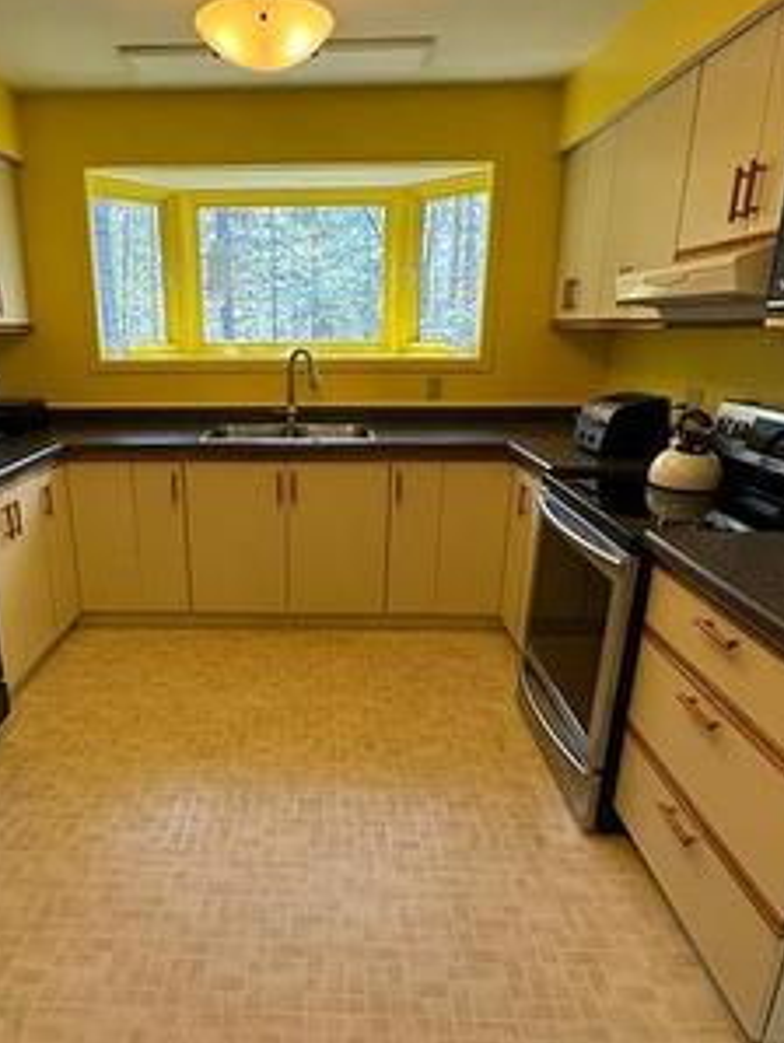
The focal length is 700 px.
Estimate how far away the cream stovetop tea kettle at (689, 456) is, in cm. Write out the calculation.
Endpoints: (689, 406), (688, 495)
True size ≈ 26.0 cm
Apparent size = √((689 - 688)² + (495 - 406)²) = 89 px
Distance = focal length × true size / apparent size = 700 × 26.0 / 89 = 204.5 cm
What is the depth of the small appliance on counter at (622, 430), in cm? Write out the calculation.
Endpoints: (574, 425), (670, 425)
True size ≈ 35.3 cm
Apparent size = 670 - 574 = 96 px
Distance = focal length × true size / apparent size = 700 × 35.3 / 96 = 257.4 cm
